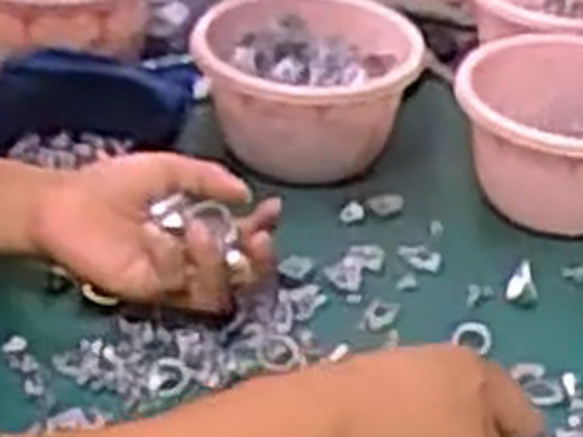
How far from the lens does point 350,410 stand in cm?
65.4

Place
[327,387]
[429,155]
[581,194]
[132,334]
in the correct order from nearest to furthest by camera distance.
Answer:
[327,387] < [132,334] < [581,194] < [429,155]

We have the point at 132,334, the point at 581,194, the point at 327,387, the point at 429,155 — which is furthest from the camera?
the point at 429,155

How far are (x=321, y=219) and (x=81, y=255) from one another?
182 mm

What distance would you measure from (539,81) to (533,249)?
12.6 cm

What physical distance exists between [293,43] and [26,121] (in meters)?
0.187

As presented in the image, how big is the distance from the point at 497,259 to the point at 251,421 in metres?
0.313

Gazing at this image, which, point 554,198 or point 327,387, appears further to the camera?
point 554,198

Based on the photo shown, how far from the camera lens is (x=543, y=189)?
36.18 inches

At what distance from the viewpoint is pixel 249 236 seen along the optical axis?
0.802 metres

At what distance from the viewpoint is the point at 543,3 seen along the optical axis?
3.502 feet

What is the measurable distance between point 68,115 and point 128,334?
8.52 inches

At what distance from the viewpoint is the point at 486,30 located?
1045 mm

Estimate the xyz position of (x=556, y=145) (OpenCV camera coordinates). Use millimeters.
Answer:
(159, -44, 879)

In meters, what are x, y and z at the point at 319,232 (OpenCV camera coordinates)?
(0.017, 0.009, 0.927)

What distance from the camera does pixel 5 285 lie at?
2.878ft

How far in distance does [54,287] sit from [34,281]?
0.038 ft

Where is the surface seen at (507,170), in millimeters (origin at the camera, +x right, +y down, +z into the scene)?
(135, -30, 918)

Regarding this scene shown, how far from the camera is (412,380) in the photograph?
2.192ft

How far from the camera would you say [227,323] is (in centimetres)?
84.2

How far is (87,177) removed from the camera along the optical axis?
2.700ft
